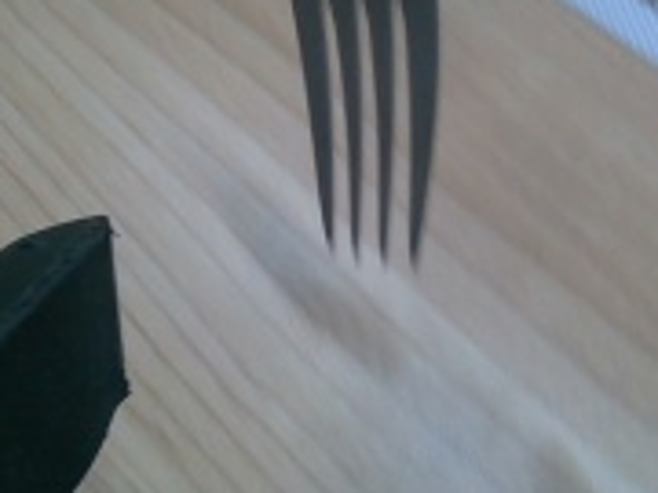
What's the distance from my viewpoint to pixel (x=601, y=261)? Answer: 15.9 cm.
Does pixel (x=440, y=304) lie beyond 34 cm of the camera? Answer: No.
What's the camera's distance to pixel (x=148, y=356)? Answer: 15.1 cm.
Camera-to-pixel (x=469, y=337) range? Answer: 15.1 cm.
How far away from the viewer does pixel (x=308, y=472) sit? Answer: 14.0 cm.
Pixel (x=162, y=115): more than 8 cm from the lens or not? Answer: Yes.
